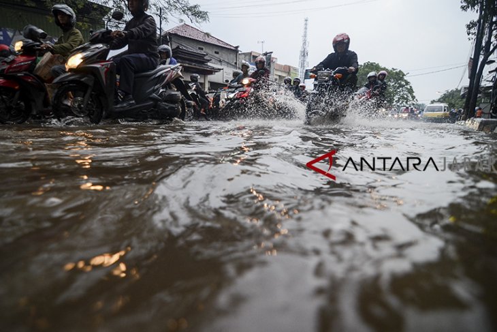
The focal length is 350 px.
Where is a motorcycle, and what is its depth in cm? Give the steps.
Position in the image: (102, 85)
Opposite edges: (60, 76), (180, 100)
Size in the image = sqrt((180 - 60)**2 + (100 - 76)**2) = 122 px
True size ~ 167.6 cm
Depth = focal length * true size / size in the image = 350 * 167.6 / 122 = 480.8 cm
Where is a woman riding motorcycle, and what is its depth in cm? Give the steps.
Position in the image: (67, 35)
Opposite edges: (60, 75), (67, 5)
Size in the image = sqrt((67 - 60)**2 + (75 - 5)**2) = 70 px
True size ~ 98.5 cm
Depth = focal length * true size / size in the image = 350 * 98.5 / 70 = 492.5 cm
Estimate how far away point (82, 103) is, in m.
4.64
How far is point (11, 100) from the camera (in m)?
4.61
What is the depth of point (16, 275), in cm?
260.5
